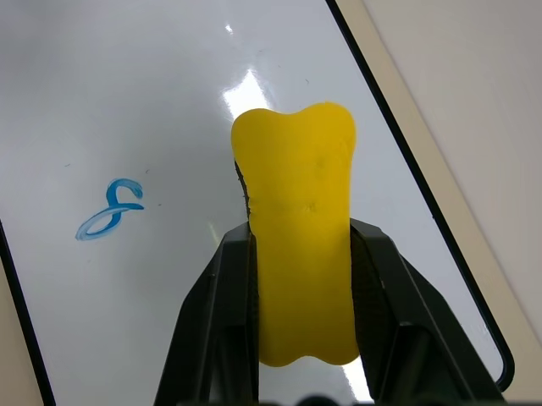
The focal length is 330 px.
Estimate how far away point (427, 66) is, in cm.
16.0
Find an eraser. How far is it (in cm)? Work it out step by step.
Position in the image: (297, 227)
Opposite edges: (292, 114), (301, 356)
Span in the image = √((301 - 292)² + (356 - 114)²) = 242 px
Physical span ≈ 6.5 cm
Distance from the camera = focal length · physical span / span in the image = 330 · 6.5 / 242 = 8.9 cm
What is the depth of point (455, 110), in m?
0.16
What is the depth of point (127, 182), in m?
0.14
